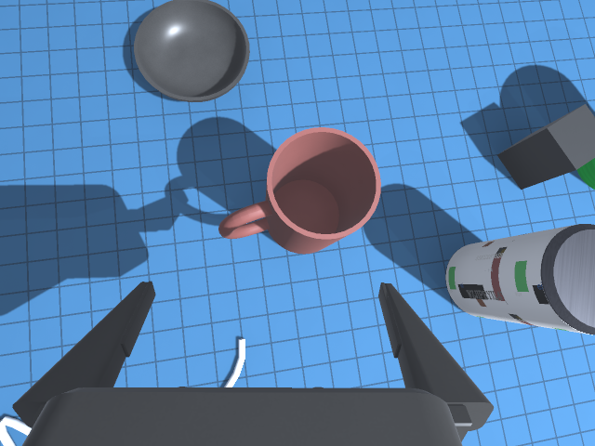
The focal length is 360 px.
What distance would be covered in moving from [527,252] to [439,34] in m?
0.25

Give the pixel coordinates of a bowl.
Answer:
(191, 49)

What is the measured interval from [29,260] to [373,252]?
0.29m

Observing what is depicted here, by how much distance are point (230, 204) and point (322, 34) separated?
19.2 cm

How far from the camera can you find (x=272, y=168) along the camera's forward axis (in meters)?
0.22

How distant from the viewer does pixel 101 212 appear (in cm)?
30.9

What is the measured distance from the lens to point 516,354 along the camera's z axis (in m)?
0.33

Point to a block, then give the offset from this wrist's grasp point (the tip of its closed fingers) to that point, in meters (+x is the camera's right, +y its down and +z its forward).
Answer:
(552,149), offset (0.222, -0.088, 0.147)

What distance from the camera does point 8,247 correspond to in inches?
11.71

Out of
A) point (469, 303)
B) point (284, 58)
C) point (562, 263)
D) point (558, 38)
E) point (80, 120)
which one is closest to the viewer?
point (562, 263)

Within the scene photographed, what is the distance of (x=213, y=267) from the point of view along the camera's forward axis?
31.1 cm

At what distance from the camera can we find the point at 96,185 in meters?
0.31

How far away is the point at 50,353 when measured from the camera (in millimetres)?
288

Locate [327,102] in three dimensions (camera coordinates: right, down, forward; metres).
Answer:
(0.029, -0.115, 0.347)

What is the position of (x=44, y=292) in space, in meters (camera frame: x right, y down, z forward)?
(-0.205, 0.056, 0.295)

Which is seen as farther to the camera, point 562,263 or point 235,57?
point 235,57

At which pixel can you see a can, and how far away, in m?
(529, 279), 0.224 m

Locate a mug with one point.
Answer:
[312,192]

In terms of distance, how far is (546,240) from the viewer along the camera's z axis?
224 millimetres

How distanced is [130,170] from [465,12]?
1.210 feet
